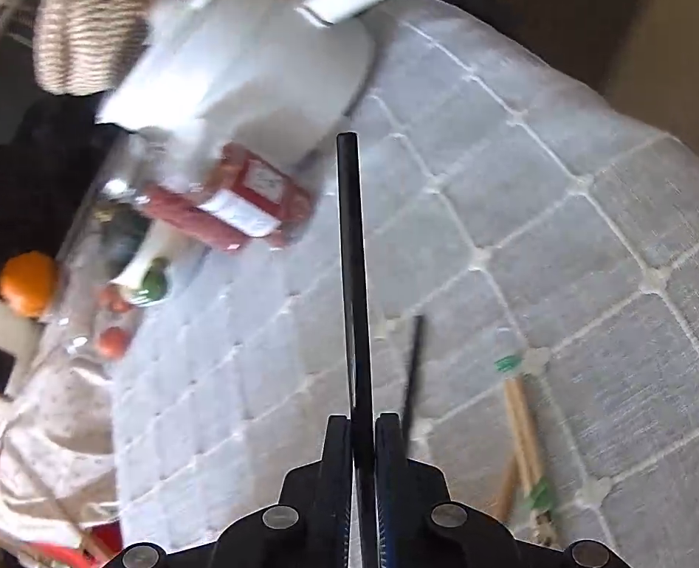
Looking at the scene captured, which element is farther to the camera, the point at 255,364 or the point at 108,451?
the point at 108,451

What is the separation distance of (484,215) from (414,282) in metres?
0.06

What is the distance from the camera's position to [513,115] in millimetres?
265

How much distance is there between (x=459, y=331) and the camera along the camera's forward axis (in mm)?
241

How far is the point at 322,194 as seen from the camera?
37.1 cm

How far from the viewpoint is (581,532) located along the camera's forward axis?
0.15 m

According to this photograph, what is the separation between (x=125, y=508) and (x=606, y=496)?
47.2cm

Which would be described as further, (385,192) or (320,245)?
(320,245)

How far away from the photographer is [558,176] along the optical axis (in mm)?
230

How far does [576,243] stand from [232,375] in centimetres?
28.0

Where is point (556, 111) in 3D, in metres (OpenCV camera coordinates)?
(0.125, -0.107, 0.243)

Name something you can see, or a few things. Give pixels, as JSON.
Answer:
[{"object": "black chopstick", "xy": [352, 274]}]

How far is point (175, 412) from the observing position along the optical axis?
40.7 centimetres

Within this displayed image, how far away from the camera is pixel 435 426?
228mm

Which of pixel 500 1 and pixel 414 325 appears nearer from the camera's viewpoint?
pixel 414 325

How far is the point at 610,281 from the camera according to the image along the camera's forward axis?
191 mm

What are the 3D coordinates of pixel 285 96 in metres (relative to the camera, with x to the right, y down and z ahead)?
(-0.052, -0.151, 0.342)

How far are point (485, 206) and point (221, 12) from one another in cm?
23.0
